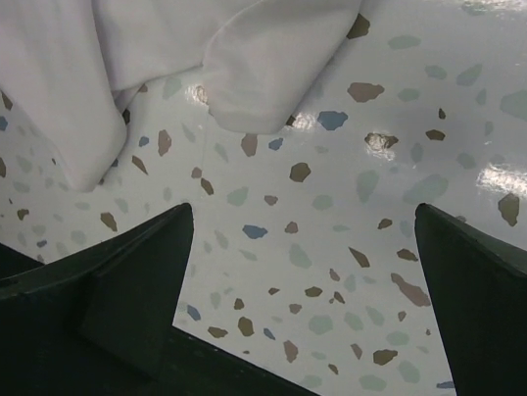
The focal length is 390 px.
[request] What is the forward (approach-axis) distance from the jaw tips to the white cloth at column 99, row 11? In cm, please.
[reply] 14.6 cm
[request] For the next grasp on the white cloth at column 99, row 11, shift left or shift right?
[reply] left
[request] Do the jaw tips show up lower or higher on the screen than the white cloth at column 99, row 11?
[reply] lower
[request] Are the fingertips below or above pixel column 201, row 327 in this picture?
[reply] above
